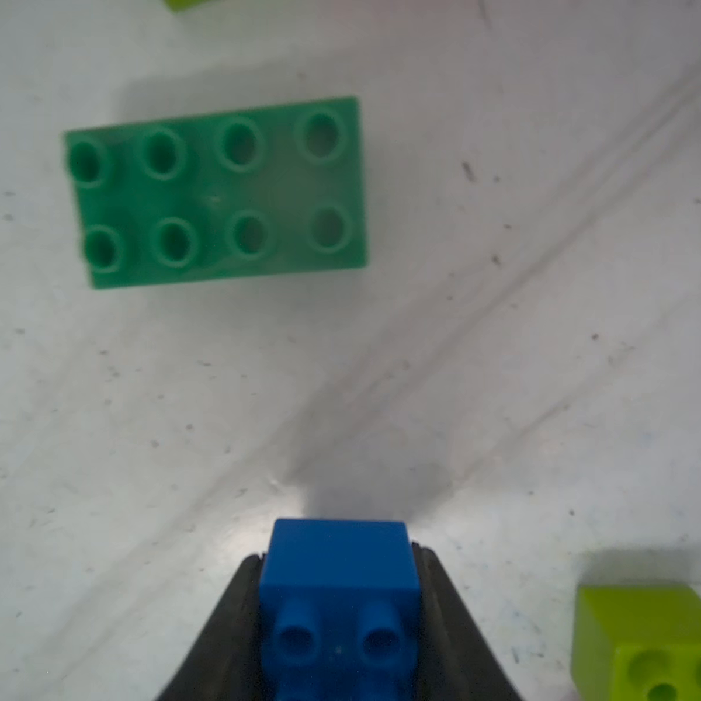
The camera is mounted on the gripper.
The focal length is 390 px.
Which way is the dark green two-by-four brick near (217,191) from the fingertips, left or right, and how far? Left 2.6 centimetres.
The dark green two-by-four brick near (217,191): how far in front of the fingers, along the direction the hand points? About 2.6 centimetres.
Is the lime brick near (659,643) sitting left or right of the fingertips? Right.
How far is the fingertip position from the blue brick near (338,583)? About 1.8 centimetres.
